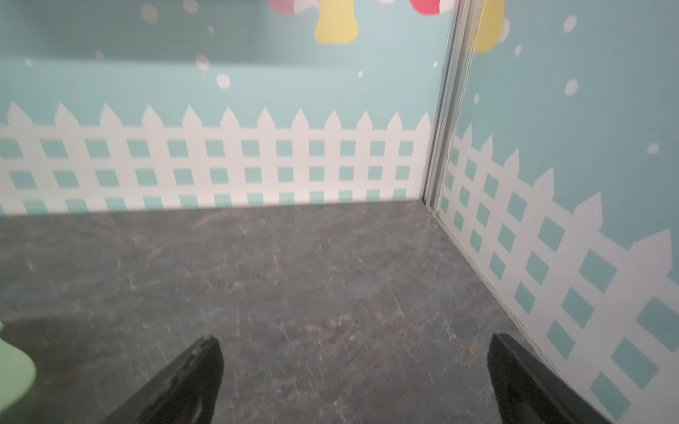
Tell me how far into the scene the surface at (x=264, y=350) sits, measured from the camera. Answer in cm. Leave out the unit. 30.4
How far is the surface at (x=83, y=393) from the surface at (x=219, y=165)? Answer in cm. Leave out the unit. 34.6
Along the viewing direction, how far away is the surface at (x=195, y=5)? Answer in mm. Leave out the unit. 408
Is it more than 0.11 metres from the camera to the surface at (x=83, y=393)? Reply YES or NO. YES
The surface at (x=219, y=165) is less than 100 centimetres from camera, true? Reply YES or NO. YES
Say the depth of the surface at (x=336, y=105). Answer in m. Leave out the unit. 0.502
